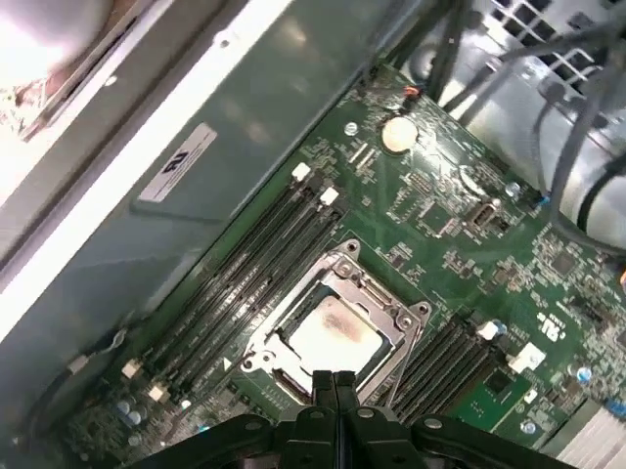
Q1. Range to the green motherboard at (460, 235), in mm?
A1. Depth: 227 millimetres.

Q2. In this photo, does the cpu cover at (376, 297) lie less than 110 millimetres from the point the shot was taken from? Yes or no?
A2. No.

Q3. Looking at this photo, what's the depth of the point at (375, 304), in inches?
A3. Close to 8.8 inches.

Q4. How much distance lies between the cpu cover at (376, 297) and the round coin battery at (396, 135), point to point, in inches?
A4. Best guess: 3.7 inches.

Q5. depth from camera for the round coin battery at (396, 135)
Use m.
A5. Looks like 0.222 metres.

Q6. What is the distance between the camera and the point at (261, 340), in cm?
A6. Depth: 22.9 centimetres.

